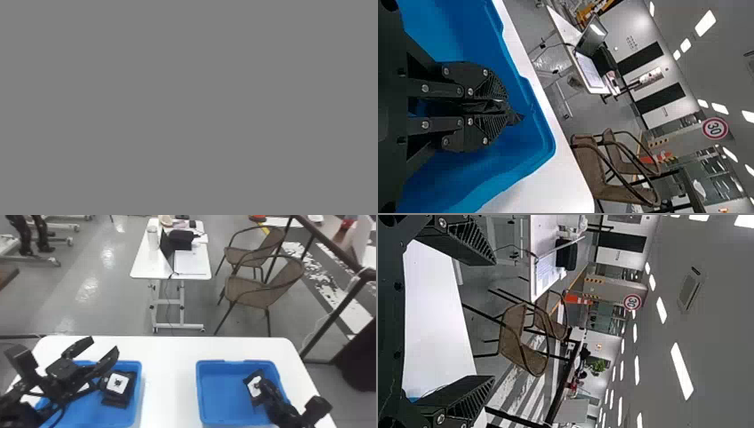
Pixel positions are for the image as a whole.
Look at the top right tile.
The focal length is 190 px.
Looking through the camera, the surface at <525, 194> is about 0.30 meters away.
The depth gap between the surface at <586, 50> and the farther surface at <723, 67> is 3.31 meters.
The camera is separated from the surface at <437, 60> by 0.26 meters.
